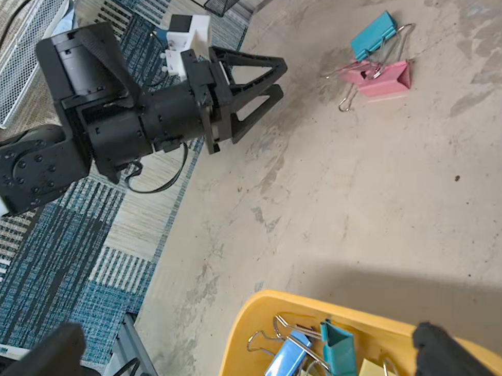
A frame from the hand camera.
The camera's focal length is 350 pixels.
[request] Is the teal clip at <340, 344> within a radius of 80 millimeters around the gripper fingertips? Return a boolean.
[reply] false
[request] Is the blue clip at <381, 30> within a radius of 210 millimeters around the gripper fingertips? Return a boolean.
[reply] false
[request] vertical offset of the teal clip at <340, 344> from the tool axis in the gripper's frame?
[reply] 133 millimeters down
